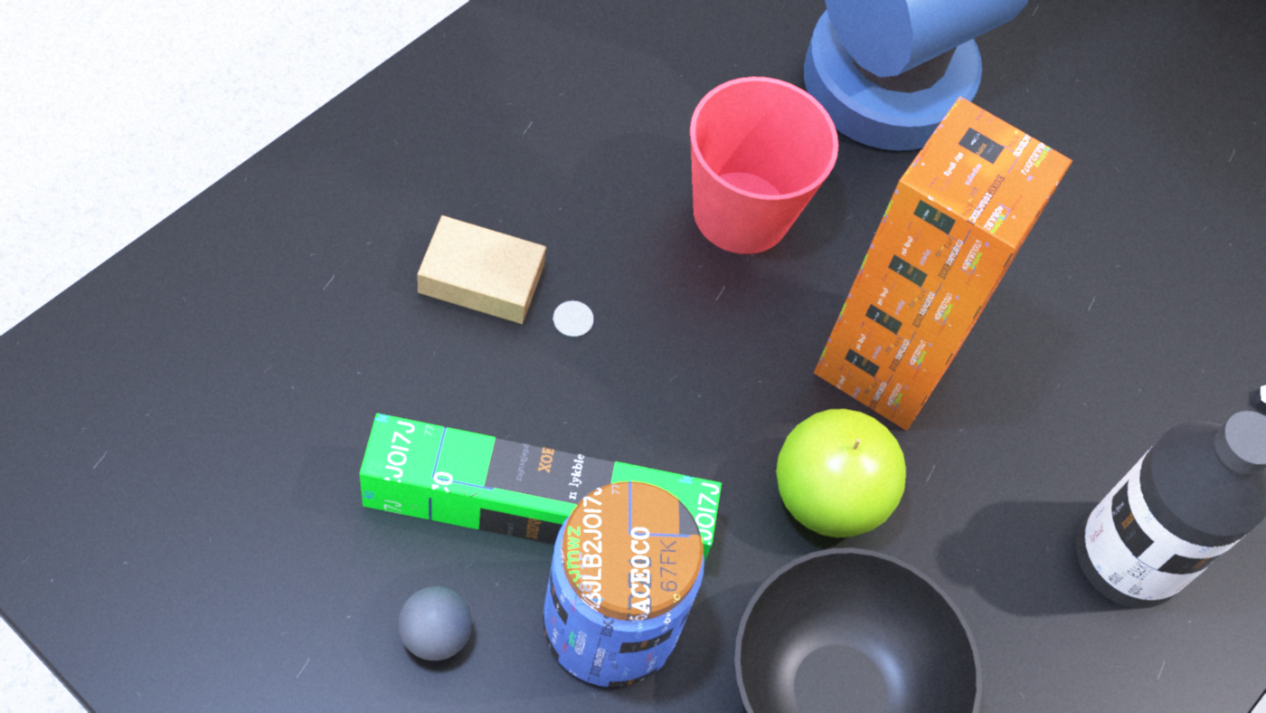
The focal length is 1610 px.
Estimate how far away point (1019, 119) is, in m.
1.111
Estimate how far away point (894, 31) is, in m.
0.989
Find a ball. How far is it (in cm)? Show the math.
Pixel: (435, 623)
Edges: (435, 586), (435, 660)
Apparent span = 660 − 586 = 74 px
Real span ≈ 3.9 cm
Distance = focal length × real span ÷ apparent span = 1610 × 3.9 ÷ 74 = 84.9 cm
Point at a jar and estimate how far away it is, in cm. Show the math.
Pixel: (622, 583)
Edges: (551, 566), (693, 601)
Apparent span = √((693 − 551)² + (601 − 566)²) = 146 px
Real span ≈ 7.3 cm
Distance = focal length × real span ÷ apparent span = 1610 × 7.3 ÷ 146 = 80.5 cm
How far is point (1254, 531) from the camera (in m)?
0.980
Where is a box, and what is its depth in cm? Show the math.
Pixel: (938, 259)
Edges: (878, 228), (990, 296)
Apparent span = √((990 − 878)² + (296 − 228)²) = 131 px
Real span ≈ 6.8 cm
Distance = focal length × real span ÷ apparent span = 1610 × 6.8 ÷ 131 = 83.6 cm
